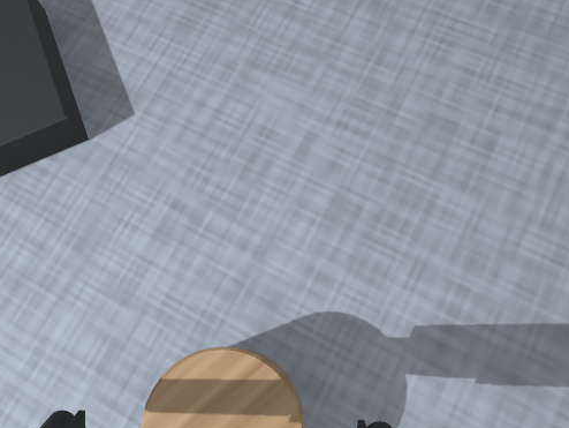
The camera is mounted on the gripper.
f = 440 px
depth of the surface at (448,8)
Use inches. Roughly is fine. Answer: 9 inches
The surface at (376,132) and the surface at (559,256): distance, in inches? Roughly is fine. Answer: 4 inches
Depth estimate for the surface at (376,132), please. Use inches. Roughly is fine. Answer: 8 inches
hey which is further back, the surface at (559,256) or the surface at (277,69) Answer: the surface at (277,69)
Quick one: depth of the surface at (302,231), in inches? Roughly is fine. Answer: 8 inches
Tell me how far it is between the surface at (448,8) and the surface at (214,254). Use inches. Roughly is fine. Answer: 7 inches
Depth estimate for the surface at (214,254), please. Use inches. Roughly is fine. Answer: 8 inches
